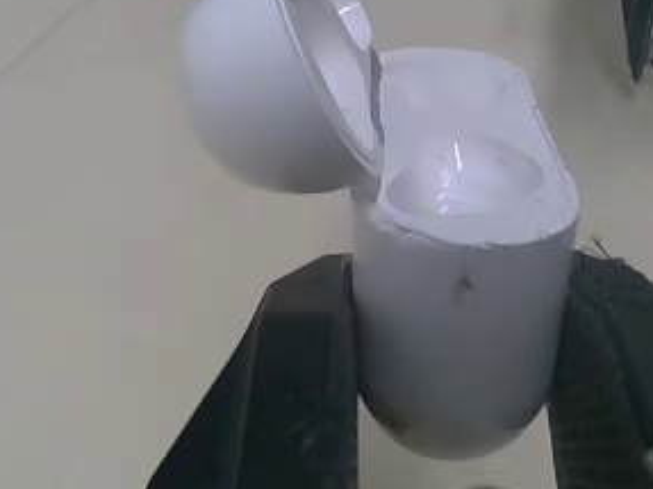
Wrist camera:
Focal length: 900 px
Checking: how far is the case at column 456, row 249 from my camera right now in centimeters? The depth is 7.4 cm.
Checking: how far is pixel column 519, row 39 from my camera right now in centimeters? The depth is 34.4 cm.
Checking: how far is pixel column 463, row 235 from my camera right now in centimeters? The depth is 7.4 cm.
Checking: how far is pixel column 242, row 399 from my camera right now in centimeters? The depth is 7.1 cm.
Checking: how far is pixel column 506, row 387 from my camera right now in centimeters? The depth is 8.3 cm.
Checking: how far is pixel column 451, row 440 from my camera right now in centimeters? The depth is 8.7 cm.
